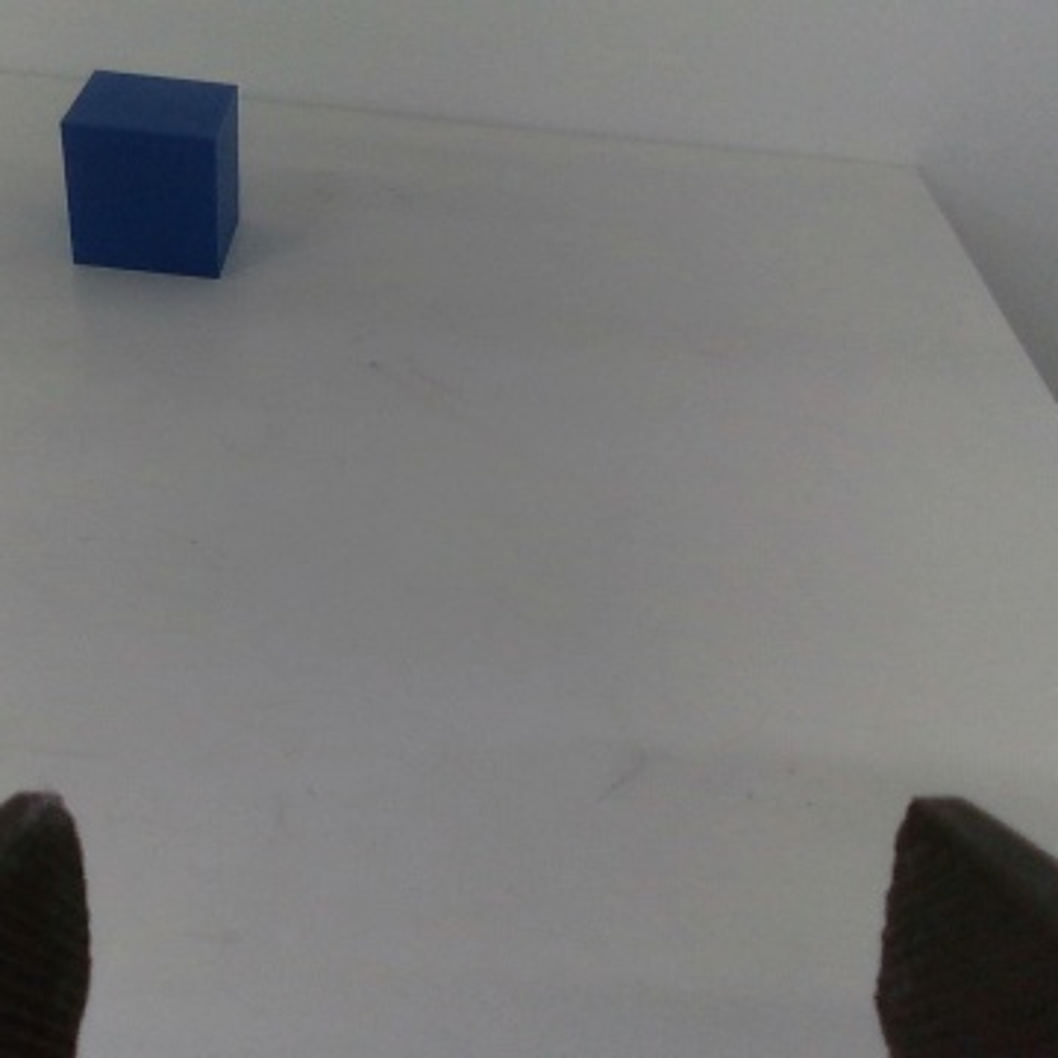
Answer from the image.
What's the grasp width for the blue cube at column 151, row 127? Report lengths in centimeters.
5.8 centimeters

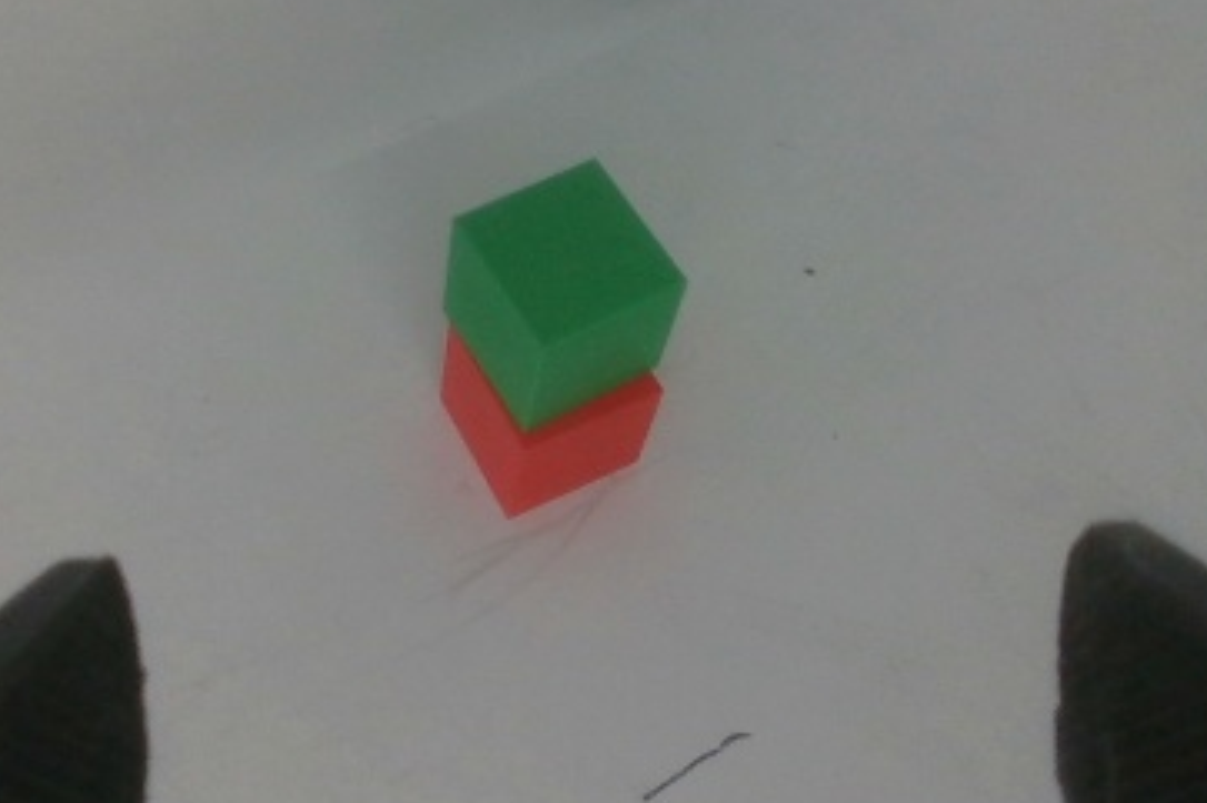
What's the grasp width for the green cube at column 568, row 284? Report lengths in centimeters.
6.7 centimeters

